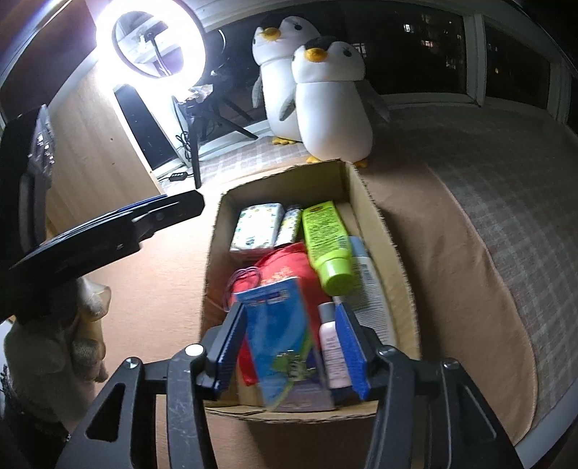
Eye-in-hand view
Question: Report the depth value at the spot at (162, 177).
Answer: 0.566 m

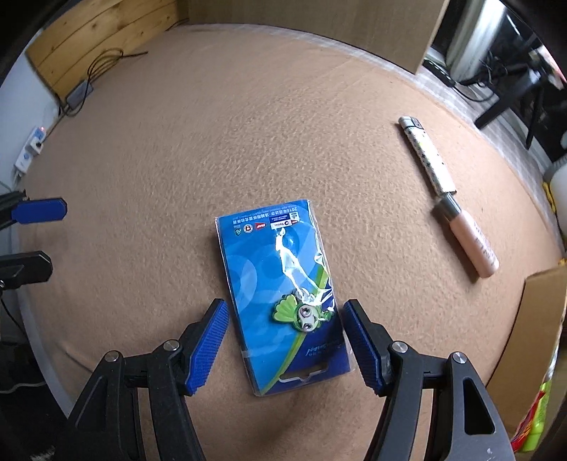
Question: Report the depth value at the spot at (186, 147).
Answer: 0.160 m

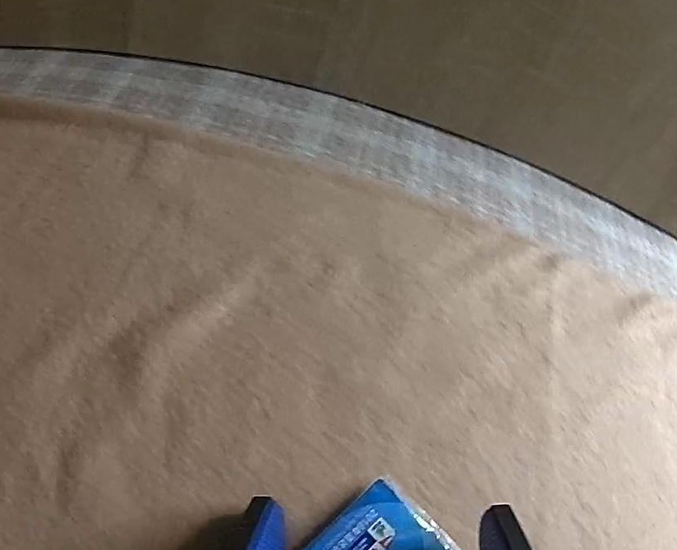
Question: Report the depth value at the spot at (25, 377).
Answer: 0.121 m

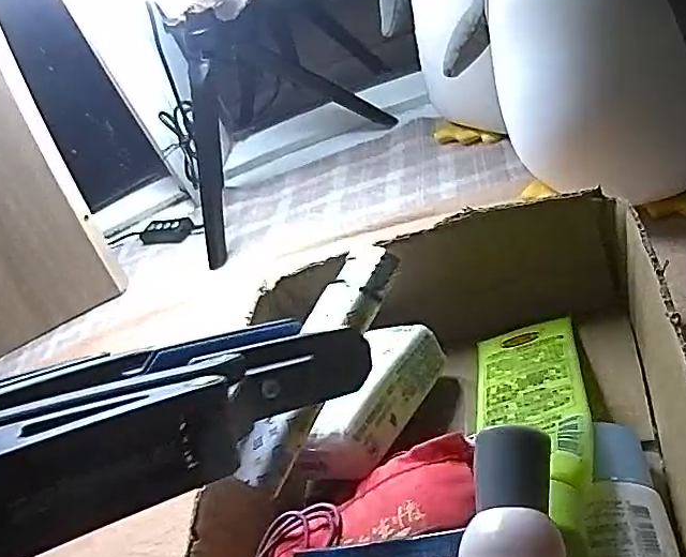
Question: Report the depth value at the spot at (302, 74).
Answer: 0.540 m

